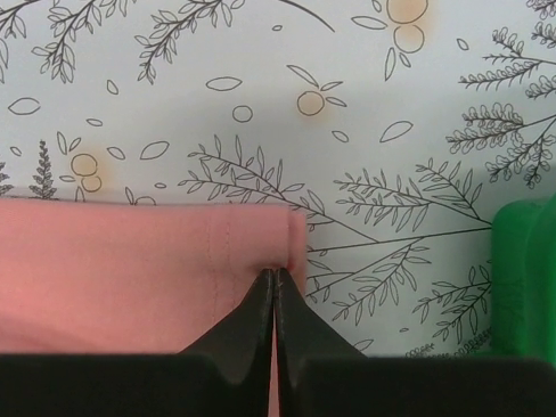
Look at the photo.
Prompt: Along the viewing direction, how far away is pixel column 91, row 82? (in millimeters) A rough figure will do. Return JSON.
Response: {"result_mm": 146}

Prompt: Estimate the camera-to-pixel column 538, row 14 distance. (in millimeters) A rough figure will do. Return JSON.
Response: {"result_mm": 140}

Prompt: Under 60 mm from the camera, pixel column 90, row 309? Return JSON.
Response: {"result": false}

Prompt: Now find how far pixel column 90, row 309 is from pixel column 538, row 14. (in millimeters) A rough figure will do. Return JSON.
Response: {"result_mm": 174}

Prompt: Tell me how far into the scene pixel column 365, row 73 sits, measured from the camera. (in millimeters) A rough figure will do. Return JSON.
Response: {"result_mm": 144}

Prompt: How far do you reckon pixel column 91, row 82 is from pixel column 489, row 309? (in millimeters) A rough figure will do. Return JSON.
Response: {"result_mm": 155}

